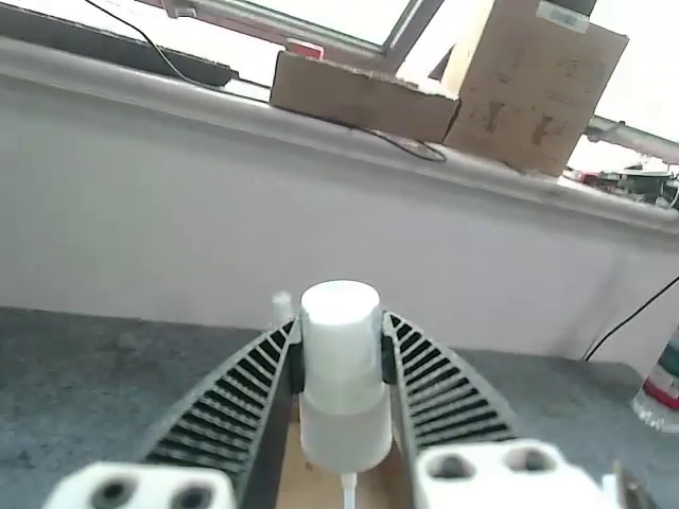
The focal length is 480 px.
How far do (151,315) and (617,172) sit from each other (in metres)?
0.60

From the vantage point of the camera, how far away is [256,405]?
98 mm

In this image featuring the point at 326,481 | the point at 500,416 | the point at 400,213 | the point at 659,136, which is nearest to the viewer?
the point at 500,416

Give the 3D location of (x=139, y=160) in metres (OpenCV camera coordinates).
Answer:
(-0.187, -0.087, 0.451)

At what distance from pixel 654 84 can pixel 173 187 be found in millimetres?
831

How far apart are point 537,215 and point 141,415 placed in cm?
48.7

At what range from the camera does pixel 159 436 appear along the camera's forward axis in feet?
0.28

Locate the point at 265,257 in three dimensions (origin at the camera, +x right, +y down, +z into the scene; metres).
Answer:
(-0.082, 0.004, 0.531)

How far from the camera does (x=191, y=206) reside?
48.4cm

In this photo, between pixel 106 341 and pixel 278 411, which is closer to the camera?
pixel 278 411

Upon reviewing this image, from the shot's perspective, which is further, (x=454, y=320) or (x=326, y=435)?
(x=454, y=320)

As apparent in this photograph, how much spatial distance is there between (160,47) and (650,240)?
651 mm

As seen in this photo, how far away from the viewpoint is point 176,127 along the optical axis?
1.457ft

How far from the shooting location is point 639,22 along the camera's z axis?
73.6cm

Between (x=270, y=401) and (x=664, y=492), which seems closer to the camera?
(x=270, y=401)

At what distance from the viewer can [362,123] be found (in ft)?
1.51

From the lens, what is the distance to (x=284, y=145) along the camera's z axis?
476 mm

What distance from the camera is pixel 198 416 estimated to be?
0.09 m

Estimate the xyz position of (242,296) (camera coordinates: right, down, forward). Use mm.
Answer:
(-111, 49, 547)

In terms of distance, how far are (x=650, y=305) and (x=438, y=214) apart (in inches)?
15.92

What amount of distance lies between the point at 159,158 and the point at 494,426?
0.44 m

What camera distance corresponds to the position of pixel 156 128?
44.0 cm

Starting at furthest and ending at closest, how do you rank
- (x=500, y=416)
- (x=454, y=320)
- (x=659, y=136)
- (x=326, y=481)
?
1. (x=659, y=136)
2. (x=454, y=320)
3. (x=326, y=481)
4. (x=500, y=416)
